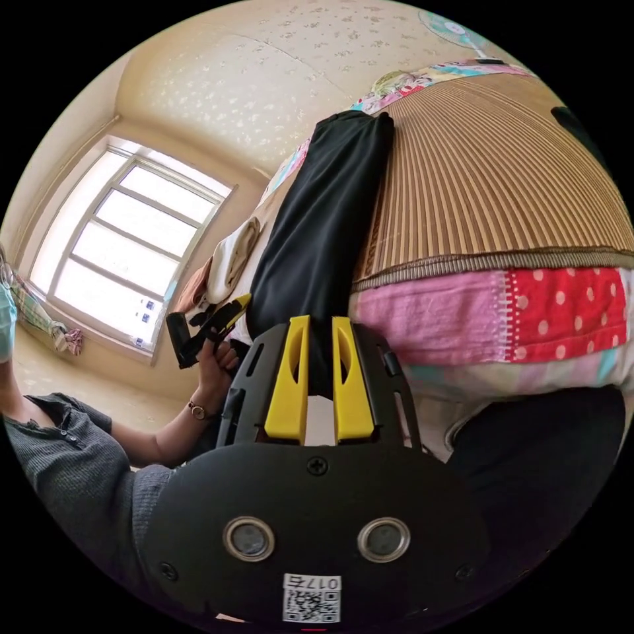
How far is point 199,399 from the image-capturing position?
290 millimetres

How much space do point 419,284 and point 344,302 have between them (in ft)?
0.239

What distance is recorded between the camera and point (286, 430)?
58 millimetres

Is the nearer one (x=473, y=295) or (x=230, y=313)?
(x=473, y=295)

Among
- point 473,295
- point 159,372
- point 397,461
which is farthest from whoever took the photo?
point 159,372

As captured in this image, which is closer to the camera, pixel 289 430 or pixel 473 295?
pixel 289 430

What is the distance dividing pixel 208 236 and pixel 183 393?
4.613 feet

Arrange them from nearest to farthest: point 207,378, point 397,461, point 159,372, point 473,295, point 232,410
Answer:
point 397,461 < point 232,410 < point 473,295 < point 207,378 < point 159,372

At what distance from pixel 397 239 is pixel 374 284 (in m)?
0.047

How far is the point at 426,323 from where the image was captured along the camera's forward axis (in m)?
0.116

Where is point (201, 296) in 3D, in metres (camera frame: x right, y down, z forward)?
(-0.508, -0.114, 0.714)

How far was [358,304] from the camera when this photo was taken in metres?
0.161

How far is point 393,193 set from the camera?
17.4cm

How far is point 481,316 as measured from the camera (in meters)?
0.087

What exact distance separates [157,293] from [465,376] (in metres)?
1.910

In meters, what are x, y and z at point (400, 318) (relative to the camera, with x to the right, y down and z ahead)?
(0.063, -0.003, 0.130)

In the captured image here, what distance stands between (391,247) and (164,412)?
5.575 feet

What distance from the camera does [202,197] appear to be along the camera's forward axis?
1.464 metres

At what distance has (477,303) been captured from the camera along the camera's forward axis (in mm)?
88

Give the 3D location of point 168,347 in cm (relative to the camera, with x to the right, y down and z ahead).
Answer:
(-122.6, 19.9, 122.4)

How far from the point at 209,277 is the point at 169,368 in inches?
42.08

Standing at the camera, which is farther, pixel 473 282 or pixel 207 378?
pixel 207 378

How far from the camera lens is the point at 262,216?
31.73 inches
